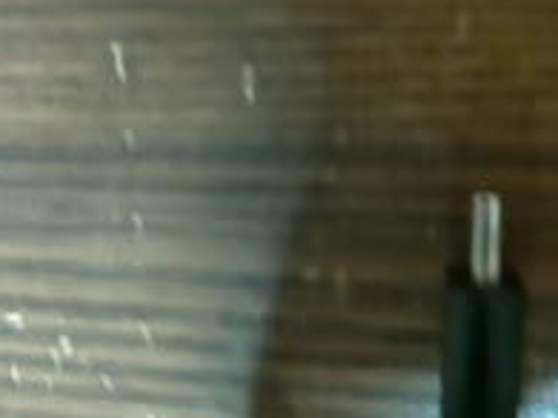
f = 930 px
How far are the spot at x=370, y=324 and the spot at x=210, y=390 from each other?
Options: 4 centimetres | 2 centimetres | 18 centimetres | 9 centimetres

2 centimetres

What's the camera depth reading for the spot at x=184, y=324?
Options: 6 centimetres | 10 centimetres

10 centimetres

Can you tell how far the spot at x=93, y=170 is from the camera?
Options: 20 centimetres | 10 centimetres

10 centimetres

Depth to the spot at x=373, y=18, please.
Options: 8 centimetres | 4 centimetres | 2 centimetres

8 centimetres

